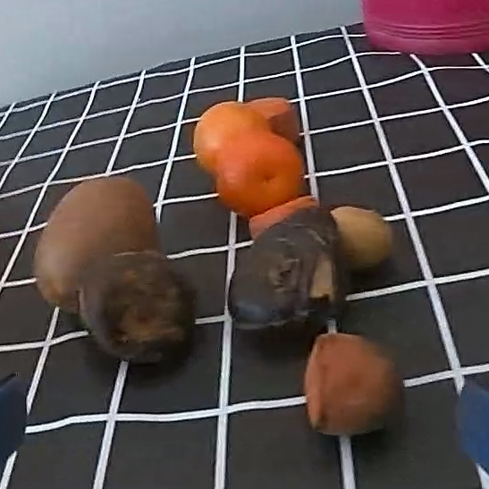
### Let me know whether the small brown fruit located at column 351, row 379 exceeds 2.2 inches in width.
no

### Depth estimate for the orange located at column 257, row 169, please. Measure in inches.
11.3 inches

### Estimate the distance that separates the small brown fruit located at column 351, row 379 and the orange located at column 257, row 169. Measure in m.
0.127 meters

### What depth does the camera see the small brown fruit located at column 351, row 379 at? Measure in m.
0.180 meters

